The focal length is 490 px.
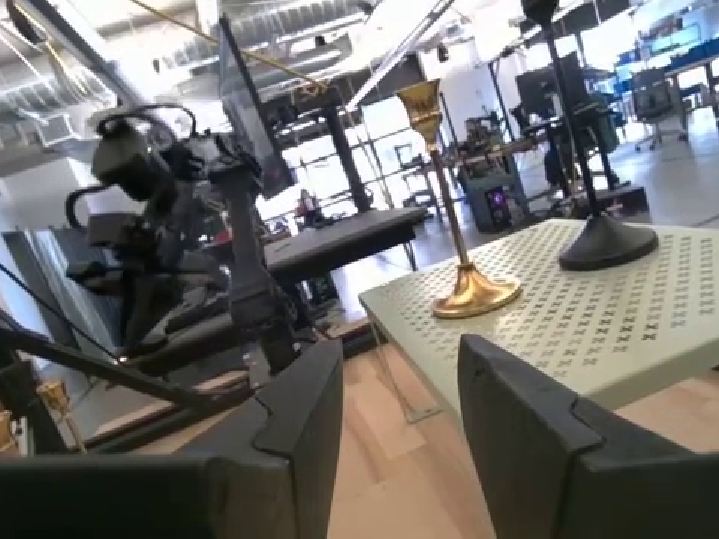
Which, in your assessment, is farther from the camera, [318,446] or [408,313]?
[408,313]

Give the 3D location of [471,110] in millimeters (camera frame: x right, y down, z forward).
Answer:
(1104, -1576, 4799)

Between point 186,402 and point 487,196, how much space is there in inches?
175.00

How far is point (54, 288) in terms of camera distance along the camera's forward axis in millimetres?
5041

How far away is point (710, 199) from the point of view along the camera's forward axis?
333.8 centimetres

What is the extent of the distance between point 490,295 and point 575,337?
9.3 cm

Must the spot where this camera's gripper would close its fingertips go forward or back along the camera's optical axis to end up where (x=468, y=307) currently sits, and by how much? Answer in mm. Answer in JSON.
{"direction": "forward", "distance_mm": 235}

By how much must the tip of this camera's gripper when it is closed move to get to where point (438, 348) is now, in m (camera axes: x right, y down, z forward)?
(0.040, 0.031, 0.199)

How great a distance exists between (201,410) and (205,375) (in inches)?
11.43

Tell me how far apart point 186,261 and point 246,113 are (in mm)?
695

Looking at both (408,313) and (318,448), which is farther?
(408,313)

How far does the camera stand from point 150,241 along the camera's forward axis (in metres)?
0.513

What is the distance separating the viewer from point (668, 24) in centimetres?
426.1

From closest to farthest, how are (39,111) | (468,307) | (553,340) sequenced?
1. (553,340)
2. (468,307)
3. (39,111)

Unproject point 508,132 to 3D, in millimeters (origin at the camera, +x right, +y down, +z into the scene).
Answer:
(1412, -1297, 4594)

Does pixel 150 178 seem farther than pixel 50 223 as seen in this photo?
No

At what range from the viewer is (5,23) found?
3.332m

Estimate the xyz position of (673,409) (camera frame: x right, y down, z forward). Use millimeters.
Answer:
(263, 117, 402)

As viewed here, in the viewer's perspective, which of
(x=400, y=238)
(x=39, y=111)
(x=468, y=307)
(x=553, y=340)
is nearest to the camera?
(x=553, y=340)

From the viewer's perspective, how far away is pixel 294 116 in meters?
1.387

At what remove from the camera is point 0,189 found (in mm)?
4866

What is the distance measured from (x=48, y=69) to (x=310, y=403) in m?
4.719

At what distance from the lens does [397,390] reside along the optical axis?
0.601 m

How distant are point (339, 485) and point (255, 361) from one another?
41.2cm

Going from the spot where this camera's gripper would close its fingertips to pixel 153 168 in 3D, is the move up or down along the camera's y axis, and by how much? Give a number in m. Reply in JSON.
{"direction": "up", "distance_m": 0.128}

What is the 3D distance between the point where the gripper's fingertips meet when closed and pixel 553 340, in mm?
184

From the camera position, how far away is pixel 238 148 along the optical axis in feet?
2.555
